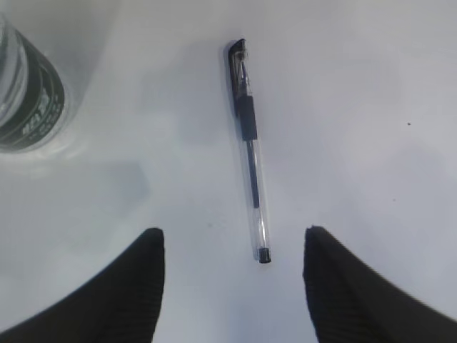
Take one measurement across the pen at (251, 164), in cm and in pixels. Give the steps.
Actual size ≈ 14.8 cm
Opposite edges: (235, 43), (265, 263)
Size in the image = √((265 - 235)² + (263 - 43)²) = 222 px
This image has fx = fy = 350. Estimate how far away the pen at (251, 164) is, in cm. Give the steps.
Distance = focal length × actual size / size in the image = 350 × 14.8 / 222 = 23.3 cm
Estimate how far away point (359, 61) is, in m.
0.260
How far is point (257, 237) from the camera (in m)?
0.239
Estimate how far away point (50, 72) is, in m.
0.174
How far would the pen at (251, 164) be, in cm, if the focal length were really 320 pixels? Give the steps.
Distance = focal length × actual size / size in the image = 320 × 14.8 / 222 = 21.3 cm
